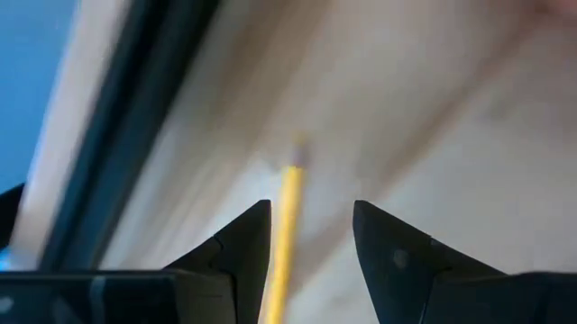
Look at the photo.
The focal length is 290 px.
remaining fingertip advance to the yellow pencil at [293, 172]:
1.9cm.
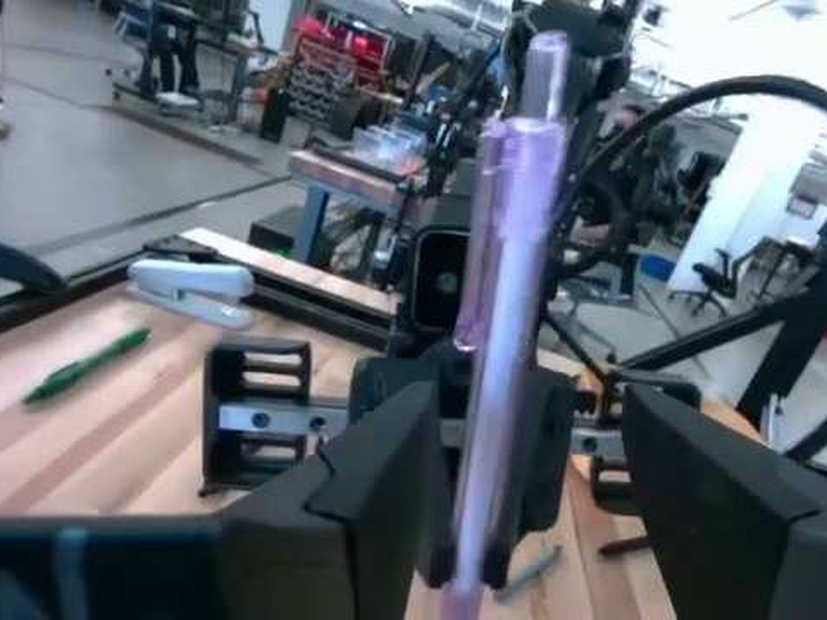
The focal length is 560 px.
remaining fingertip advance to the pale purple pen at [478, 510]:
1.2cm.
